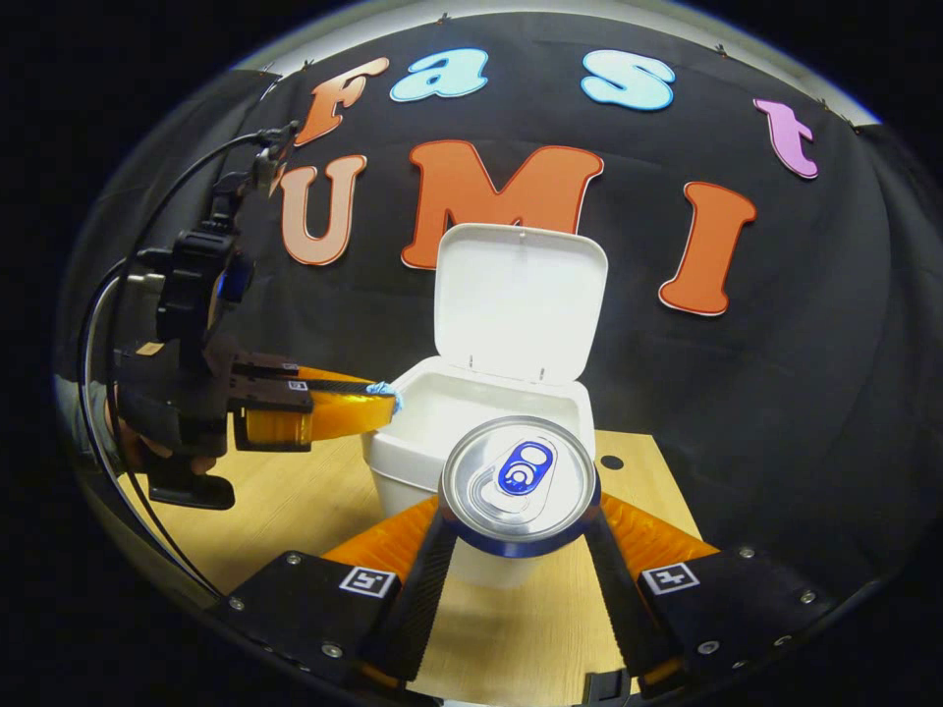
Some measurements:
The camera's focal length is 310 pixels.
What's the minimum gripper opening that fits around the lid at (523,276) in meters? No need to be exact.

0.19

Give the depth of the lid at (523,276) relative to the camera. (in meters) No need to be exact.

0.32

